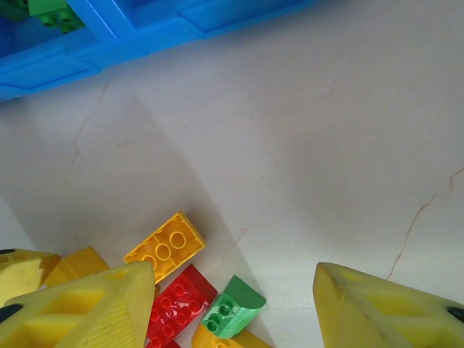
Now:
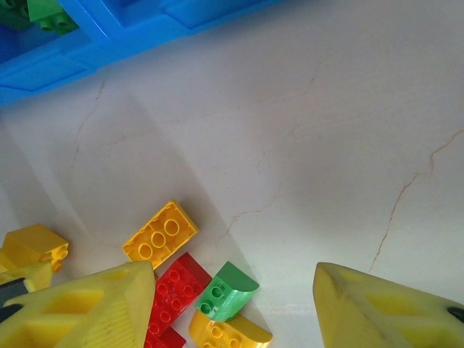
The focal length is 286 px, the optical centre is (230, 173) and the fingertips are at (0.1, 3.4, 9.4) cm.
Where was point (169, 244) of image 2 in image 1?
[175, 256]
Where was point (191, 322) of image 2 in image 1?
[194, 335]
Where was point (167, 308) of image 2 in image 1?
[171, 322]
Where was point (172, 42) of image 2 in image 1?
[184, 45]
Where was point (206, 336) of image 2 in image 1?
out of view
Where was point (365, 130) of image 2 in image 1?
[383, 147]
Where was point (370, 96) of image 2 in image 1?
[390, 112]
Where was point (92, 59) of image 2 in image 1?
[97, 58]
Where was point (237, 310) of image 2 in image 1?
[243, 326]
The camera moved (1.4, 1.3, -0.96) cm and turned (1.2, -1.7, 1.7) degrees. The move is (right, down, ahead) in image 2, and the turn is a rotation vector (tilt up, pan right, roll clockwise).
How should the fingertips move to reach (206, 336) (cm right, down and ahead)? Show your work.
Match in image 1: out of view, so can't triangulate
Depth by eye ≈ 21.8 cm
Right of the camera = (x − centre x) × depth / focal length = (206 − 230) × 21.8 / 286 = -1.8 cm
Down from the camera = (y − centre y) × depth / focal length = (336 − 173) × 21.8 / 286 = 12.4 cm
From the fingertips = (right, down, depth) − fingertips = (-1.8, 12.4, 21.8) − (0.1, 3.4, 9.4) = (-1.9, 9.0, 12.4) cm
If I closed now, would that point be between the fingertips? no
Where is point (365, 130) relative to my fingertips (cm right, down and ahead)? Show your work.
Match in image 1: (383, 147)
Lens distortion: small
Corrected for the turn = (383, 147) rotated by (-1.2, 1.7, -1.7) degrees = (393, 148)
Disparity in x = 393 − 365 = 28 px
Pixels from centre = 393 − 230 = 163 px
Depth = (focal length × move right − pixels from centre × move ahead) / disparity = (286 × 1.4 − 163 × (-0.96)) / 28 = (400.4 − (-156.48)) / 28 = 556.88 / 28 = 19.9 cm
Right of the camera = (x − centre x) × depth / focal length = (365 − 230) × 19.9 / 286 = 9.4 cm
Down from the camera = (y − centre y) × depth / focal length = (130 − 173) × 19.9 / 286 = -3.0 cm
From the fingertips = (right, down, depth) − fingertips = (9.4, -3.0, 19.9) − (0.1, 3.4, 9.4) = (9.3, -6.4, 10.5) cm
If I closed now, would that point be between the fingertips? no
